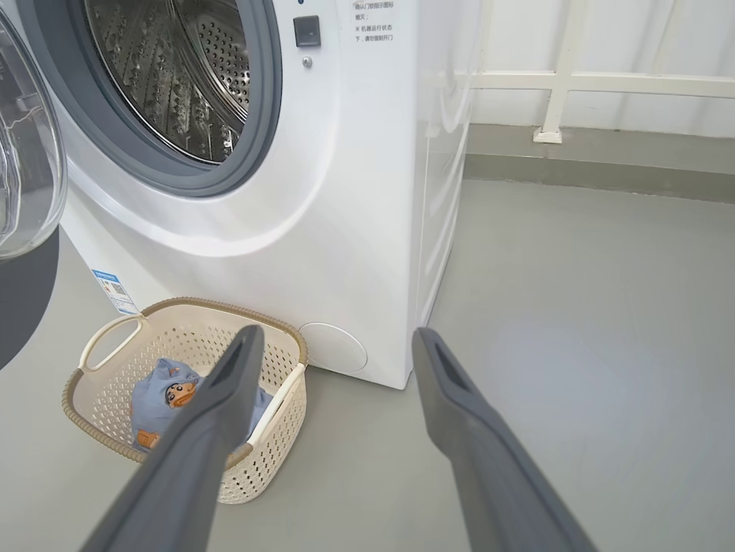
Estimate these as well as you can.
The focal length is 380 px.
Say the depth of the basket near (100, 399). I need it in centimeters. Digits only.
45.2
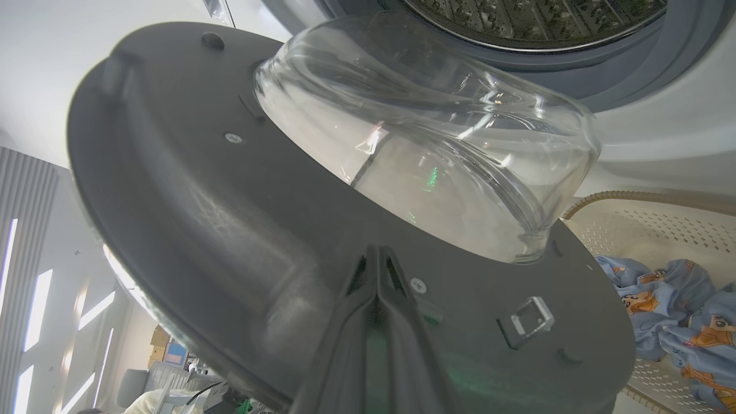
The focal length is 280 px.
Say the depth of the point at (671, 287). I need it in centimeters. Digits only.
31.9
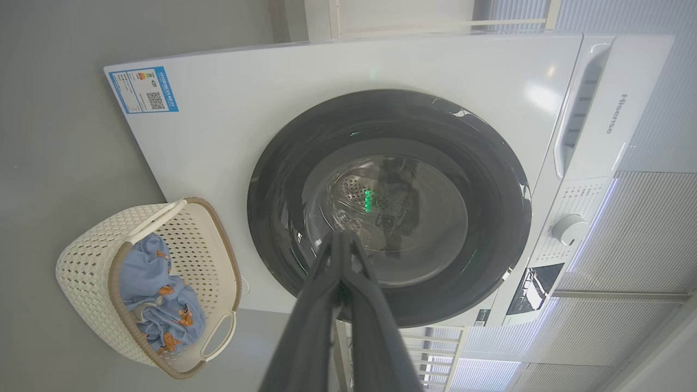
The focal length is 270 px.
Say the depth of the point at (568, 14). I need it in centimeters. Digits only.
90.1
